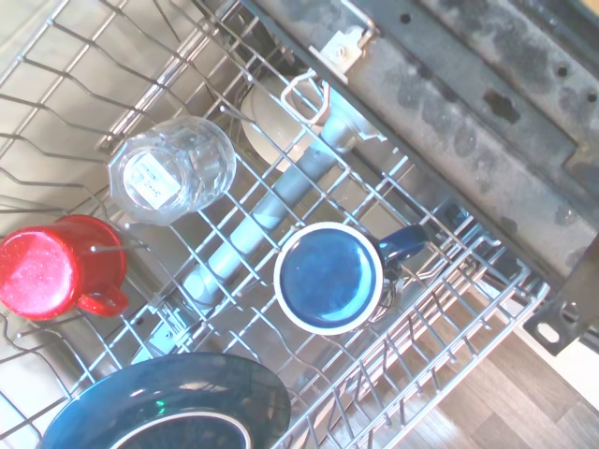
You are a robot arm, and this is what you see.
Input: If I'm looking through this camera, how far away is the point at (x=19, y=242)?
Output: 18.3 inches.
